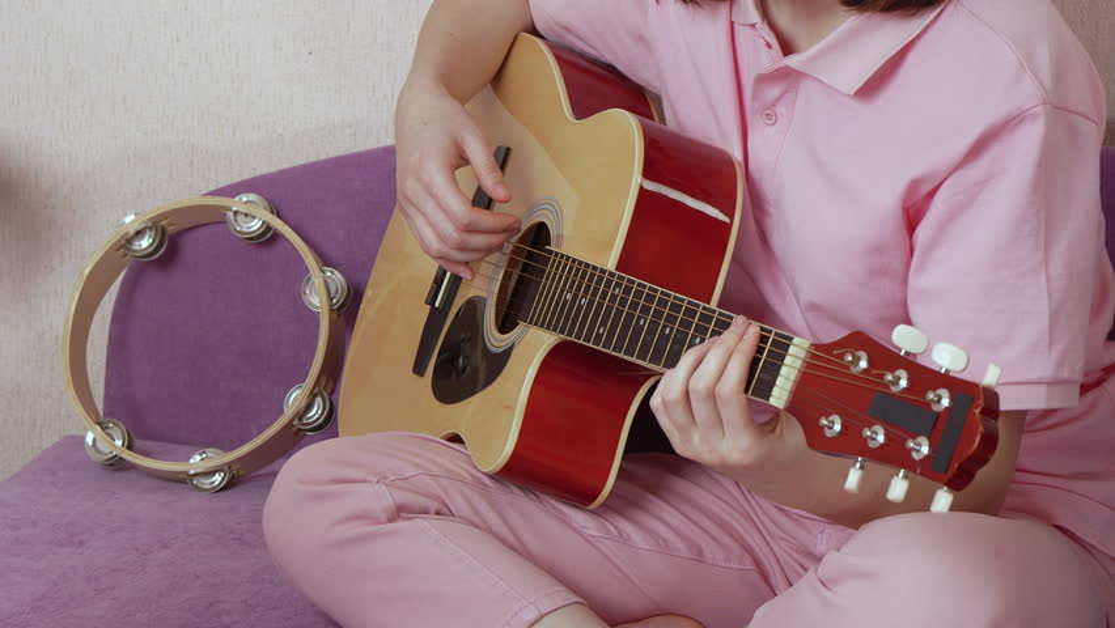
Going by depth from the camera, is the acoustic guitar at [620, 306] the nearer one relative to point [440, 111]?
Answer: yes
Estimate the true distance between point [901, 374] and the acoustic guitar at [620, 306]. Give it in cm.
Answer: 42.5 cm
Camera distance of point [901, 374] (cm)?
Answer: 181.6 cm
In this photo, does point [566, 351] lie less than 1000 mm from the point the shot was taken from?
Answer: no
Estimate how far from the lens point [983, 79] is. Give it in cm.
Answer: 200.0 cm
